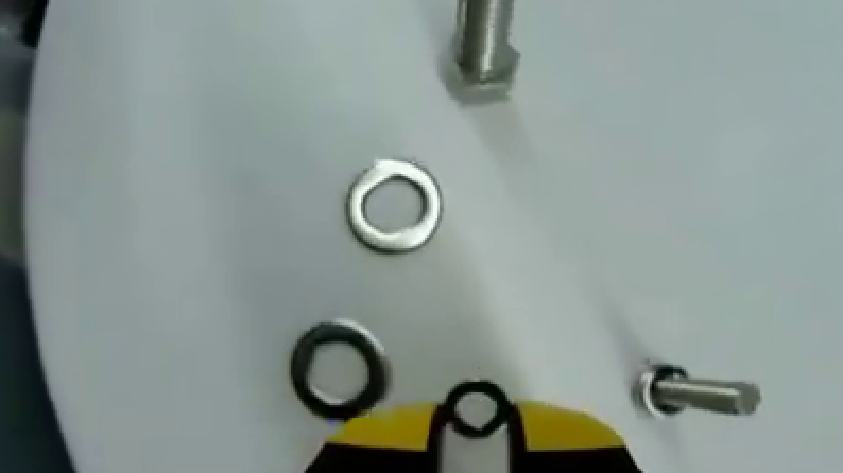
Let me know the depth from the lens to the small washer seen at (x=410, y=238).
Looks like 157 millimeters.
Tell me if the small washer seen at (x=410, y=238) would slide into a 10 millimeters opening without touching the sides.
no
